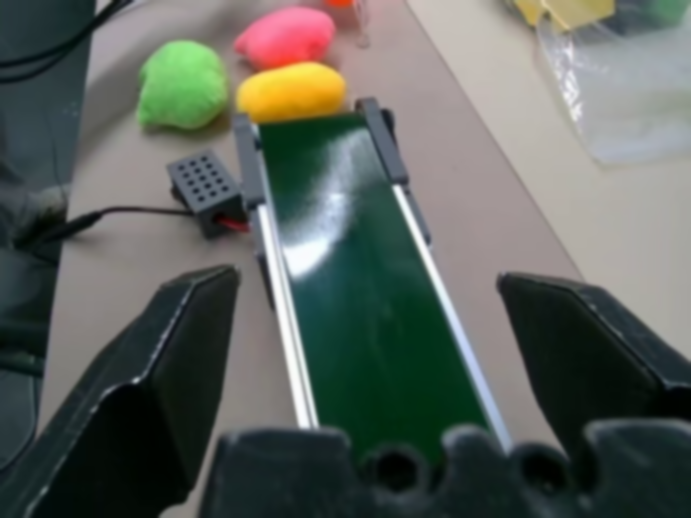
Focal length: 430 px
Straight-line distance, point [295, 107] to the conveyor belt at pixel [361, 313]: 22.4 cm.
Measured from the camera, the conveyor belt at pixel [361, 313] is 21.5 cm away.
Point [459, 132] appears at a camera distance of 40.3 cm.
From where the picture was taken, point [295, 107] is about 36.9 cm away.
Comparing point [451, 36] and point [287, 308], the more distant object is point [451, 36].
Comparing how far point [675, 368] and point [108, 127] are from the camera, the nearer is point [675, 368].
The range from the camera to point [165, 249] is 31.6 cm.
